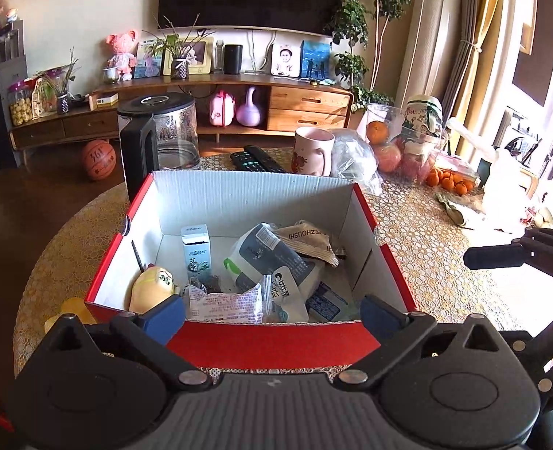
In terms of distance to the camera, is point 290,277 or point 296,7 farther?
point 296,7

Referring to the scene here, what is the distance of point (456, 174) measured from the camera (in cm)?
65.9

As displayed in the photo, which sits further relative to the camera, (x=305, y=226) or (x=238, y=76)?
(x=238, y=76)

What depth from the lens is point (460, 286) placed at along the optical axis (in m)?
0.372

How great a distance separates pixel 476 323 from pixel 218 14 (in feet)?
6.292

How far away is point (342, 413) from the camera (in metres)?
0.046

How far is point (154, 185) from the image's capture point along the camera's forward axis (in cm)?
33.6

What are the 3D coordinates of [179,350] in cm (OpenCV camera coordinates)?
(-8.6, 11.1, 21.4)

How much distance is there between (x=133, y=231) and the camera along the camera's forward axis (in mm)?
271

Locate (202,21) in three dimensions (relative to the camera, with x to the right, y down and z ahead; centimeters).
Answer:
(-46.5, -130.9, 134.8)

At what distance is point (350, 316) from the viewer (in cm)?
30.2

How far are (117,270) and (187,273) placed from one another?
121 mm

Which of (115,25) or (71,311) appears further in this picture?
(115,25)

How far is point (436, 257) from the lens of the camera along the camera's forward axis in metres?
0.422

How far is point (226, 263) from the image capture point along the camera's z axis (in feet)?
1.084

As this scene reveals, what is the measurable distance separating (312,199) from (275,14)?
1661 millimetres

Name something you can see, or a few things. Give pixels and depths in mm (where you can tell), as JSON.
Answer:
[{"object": "grey-and-white pouch", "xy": [272, 258], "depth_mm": 304}, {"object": "brown packet", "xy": [308, 239], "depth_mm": 304}, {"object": "small white carton", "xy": [196, 251], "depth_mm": 294}, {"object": "pink mug", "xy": [312, 150], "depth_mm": 518}, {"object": "clear container", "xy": [403, 145]}, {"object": "glass kettle", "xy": [163, 134]}]

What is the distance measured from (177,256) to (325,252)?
20.6 centimetres
